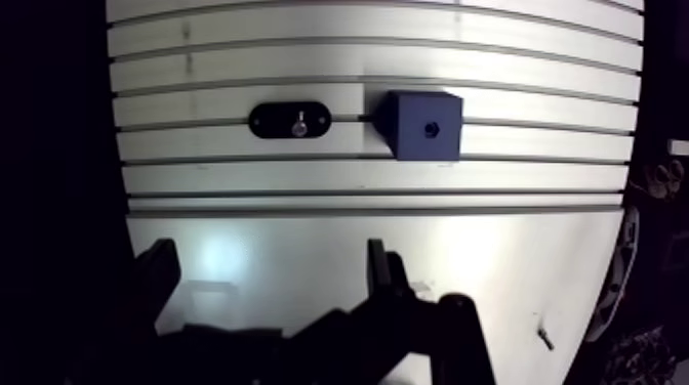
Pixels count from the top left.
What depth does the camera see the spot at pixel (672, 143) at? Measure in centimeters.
It's 147.8 cm away.
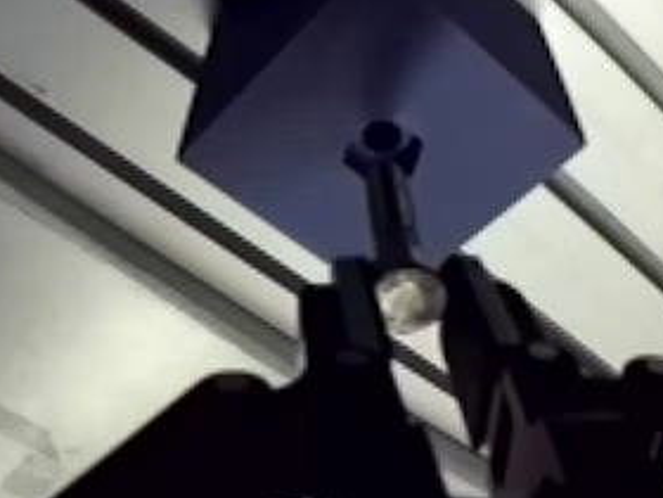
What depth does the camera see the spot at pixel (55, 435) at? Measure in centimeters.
It's 40.0 cm away.
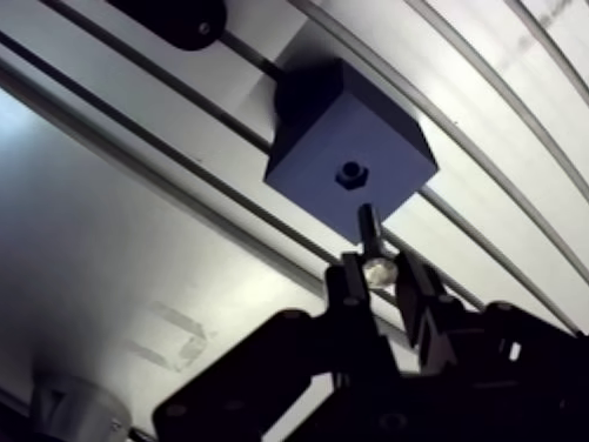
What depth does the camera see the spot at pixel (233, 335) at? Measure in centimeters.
It's 43.8 cm away.
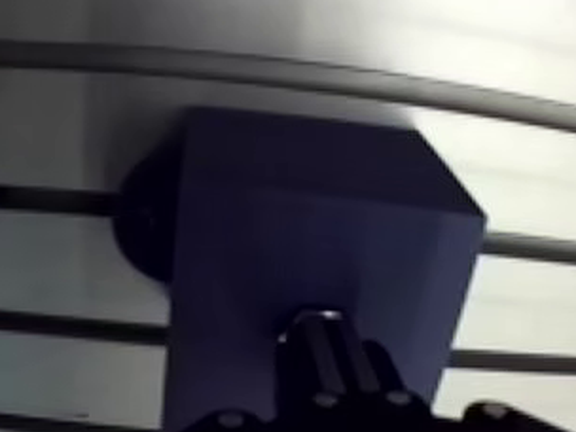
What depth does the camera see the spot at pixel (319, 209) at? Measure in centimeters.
It's 16.9 cm away.
